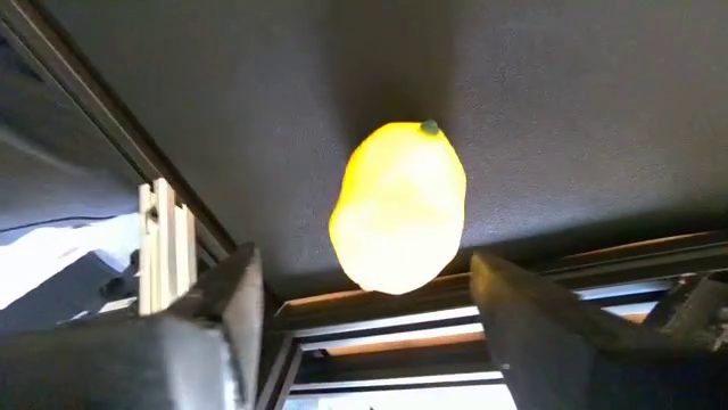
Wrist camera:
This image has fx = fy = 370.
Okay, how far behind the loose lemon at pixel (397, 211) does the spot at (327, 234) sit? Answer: My estimate is 3.0 inches.
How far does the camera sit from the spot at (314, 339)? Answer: Somewhere near 8.7 inches.
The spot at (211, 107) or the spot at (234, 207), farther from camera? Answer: The spot at (234, 207) is the more distant one.
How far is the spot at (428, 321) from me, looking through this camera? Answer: Around 7.7 inches.
